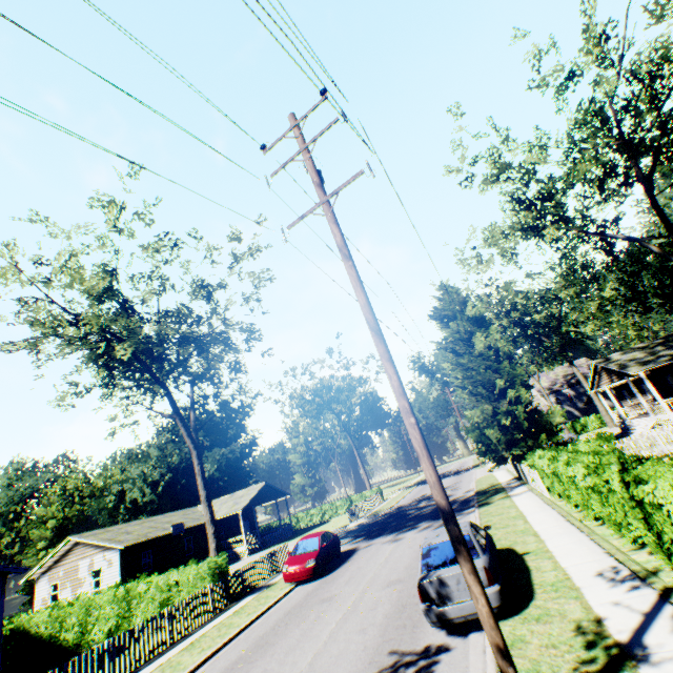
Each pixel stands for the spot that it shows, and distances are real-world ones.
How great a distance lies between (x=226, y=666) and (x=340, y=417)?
138 feet

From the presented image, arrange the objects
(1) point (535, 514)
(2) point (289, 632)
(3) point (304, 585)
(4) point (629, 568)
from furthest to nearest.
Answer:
(3) point (304, 585)
(1) point (535, 514)
(2) point (289, 632)
(4) point (629, 568)

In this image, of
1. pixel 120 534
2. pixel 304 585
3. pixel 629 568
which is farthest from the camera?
pixel 120 534

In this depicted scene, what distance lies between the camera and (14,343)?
21984 millimetres

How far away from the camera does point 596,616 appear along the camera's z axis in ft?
20.0

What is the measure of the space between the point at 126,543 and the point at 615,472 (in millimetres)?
34664

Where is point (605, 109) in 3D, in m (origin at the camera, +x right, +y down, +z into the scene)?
(15.00, -12.65, 18.78)

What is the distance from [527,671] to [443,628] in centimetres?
284

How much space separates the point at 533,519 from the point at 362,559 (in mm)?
8313

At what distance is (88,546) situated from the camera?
2956cm

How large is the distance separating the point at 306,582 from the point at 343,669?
10.0 metres

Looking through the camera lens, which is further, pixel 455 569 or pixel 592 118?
pixel 592 118

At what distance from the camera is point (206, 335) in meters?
21.3

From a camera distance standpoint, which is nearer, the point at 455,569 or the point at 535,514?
the point at 455,569

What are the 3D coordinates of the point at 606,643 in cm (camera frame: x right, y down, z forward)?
(431, 490, 538)

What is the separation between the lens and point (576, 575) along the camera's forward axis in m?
7.84

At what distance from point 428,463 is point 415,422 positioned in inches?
24.3

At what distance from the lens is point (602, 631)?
5.68 metres

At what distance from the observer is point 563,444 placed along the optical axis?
2348 cm

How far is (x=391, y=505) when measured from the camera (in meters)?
36.2

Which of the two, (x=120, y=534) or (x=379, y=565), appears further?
(x=120, y=534)

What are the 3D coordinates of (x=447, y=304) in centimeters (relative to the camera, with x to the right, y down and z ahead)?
(921, -266, 2792)

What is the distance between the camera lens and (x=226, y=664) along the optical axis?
980 centimetres
